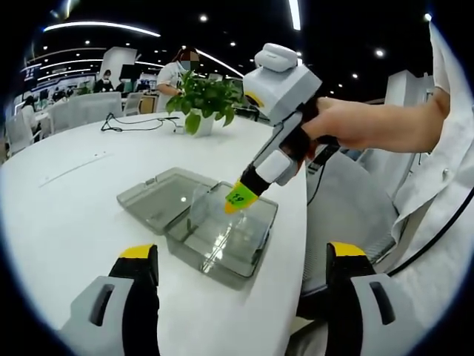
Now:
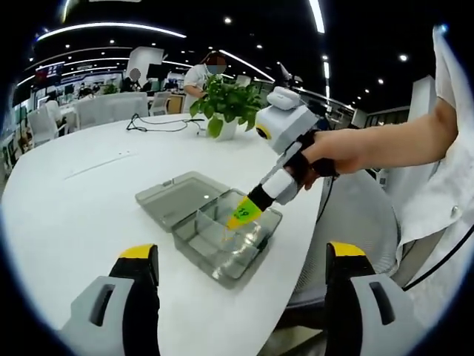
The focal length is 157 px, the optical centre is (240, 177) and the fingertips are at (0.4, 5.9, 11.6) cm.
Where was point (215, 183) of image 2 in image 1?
[202, 178]
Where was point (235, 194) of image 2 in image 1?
[224, 187]
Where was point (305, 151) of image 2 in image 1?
[306, 125]
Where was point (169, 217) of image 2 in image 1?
[159, 218]
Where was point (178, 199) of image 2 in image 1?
[164, 198]
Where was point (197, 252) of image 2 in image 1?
[194, 251]
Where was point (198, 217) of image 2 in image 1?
[191, 214]
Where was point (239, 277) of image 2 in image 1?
[249, 275]
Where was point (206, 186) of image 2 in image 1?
[192, 182]
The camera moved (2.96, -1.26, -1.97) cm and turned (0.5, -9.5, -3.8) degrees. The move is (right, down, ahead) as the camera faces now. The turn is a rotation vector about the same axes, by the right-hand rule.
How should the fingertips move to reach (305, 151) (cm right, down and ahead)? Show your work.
Same point in image 1: (306, 125)
Lens distortion: small
With the camera's turn undone = (306, 125) rotated by (-0.5, 9.5, 3.8) degrees = (343, 128)
Shift in x = 343 − 305 = 38 px
Pixels from centre = 343 − 240 = 103 px
Depth = (focal length × move right − pixels from centre × move ahead) ÷ shift = (157 × 2.96 − 103 × (-1.97)) ÷ 38 = (464.72 − (-202.91)) ÷ 38 = 667.63 ÷ 38 = 17.6 cm
Right of the camera ≈ 7.9 cm
Down from the camera ≈ -3.1 cm
Offset = (right, down, depth) − fingertips = (7.9, -3.1, 17.6) − (0.4, 5.9, 11.6) = (7.5, -9.0, 6.0) cm
Between the fingers? no
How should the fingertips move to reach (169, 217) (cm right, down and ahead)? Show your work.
Same point in image 1: (159, 218)
Lens distortion: too large to triangulate
Depth by eye ≈ 23.4 cm
Right of the camera ≈ -11.6 cm
Down from the camera ≈ 6.6 cm
Offset = (right, down, depth) − fingertips = (-11.6, 6.6, 23.4) − (0.4, 5.9, 11.6) = (-12.0, 0.7, 11.8) cm
Between the fingers? no
